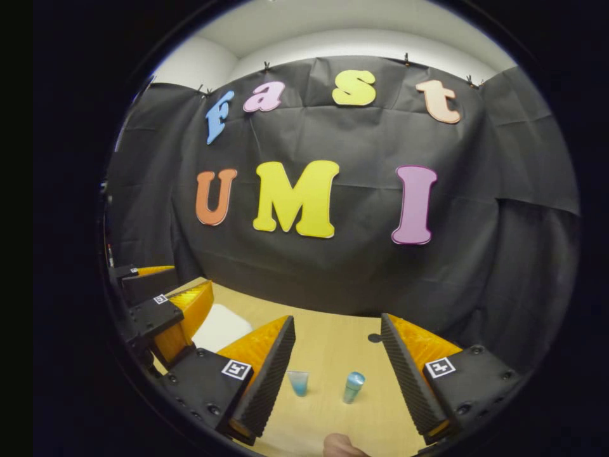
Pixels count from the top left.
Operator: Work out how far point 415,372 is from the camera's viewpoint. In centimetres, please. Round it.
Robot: about 6 centimetres
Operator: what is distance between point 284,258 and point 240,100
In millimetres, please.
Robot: about 941 millimetres
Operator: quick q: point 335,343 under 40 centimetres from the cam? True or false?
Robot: false
